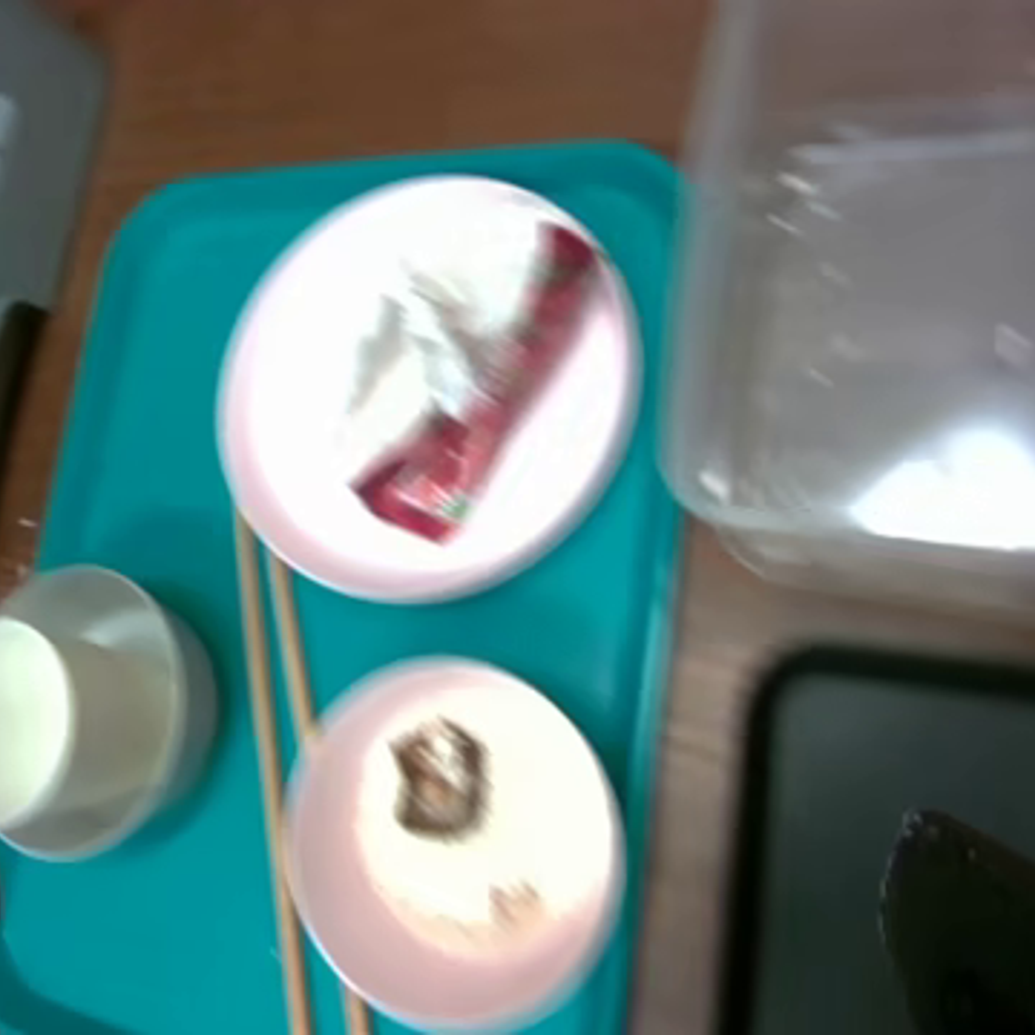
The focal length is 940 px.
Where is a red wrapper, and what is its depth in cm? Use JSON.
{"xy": [421, 487], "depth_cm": 38.4}
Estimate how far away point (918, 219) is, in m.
0.34
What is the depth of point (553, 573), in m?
0.37
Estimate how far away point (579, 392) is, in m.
0.38
